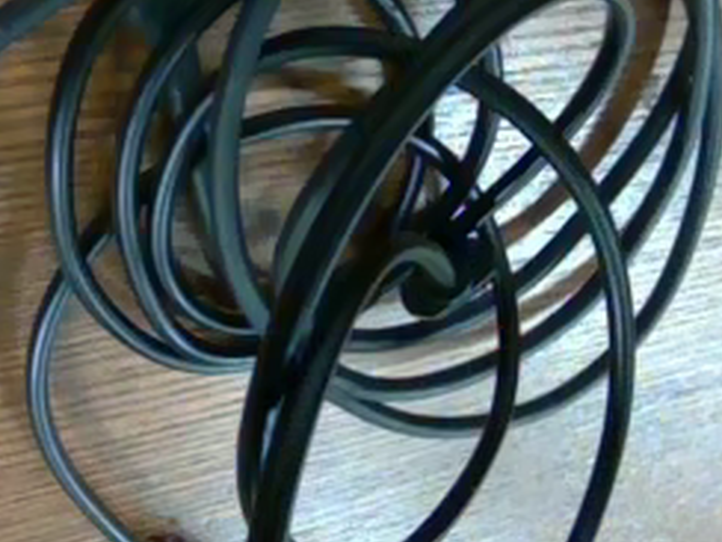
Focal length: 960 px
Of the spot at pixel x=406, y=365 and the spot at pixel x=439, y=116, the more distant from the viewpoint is the spot at pixel x=406, y=365.
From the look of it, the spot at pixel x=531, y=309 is 0.188 m from the camera.
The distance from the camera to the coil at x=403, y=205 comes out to 0.152 m.
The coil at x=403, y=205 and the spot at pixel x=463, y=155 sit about 0.014 m from each other.
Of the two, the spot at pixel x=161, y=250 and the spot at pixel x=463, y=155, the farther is the spot at pixel x=463, y=155.
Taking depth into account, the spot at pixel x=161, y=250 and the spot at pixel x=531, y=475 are 0.117 m apart.
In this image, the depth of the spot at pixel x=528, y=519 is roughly 0.224 m.
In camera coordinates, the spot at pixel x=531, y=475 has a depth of 0.216 m.
